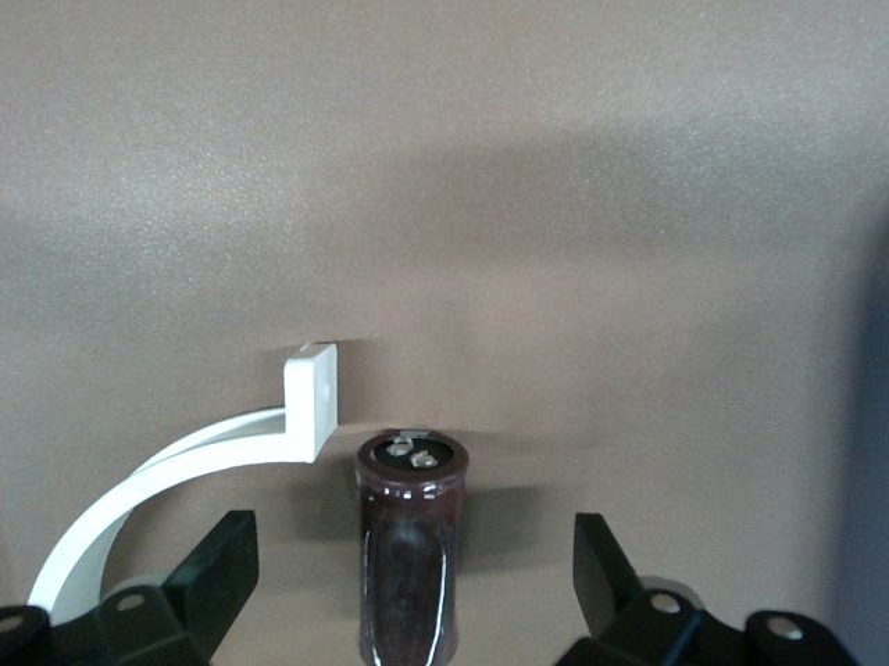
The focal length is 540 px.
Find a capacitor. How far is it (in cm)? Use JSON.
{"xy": [411, 554], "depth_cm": 13.5}
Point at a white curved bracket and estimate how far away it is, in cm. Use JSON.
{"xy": [207, 453], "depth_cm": 13.1}
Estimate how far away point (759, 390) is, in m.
0.153
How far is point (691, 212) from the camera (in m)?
0.141
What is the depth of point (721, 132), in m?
0.136
